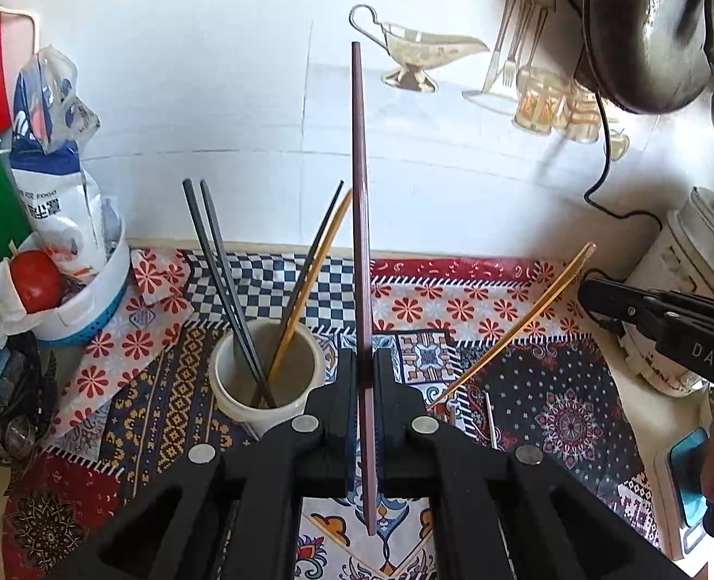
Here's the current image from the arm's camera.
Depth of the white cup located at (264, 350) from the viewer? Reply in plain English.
The camera is 27.7 centimeters from the white cup located at (264, 350).
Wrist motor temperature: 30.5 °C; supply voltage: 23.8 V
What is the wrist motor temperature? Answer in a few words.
30.5 °C
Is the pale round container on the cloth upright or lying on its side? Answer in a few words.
It is upright
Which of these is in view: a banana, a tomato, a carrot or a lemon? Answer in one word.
Tomato
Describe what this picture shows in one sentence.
A black gripper holds a dark reddish chopstick above a patterned cloth, with a pale cup of chopsticks beside it and a white wall decorated with kitchenware pictures behind.
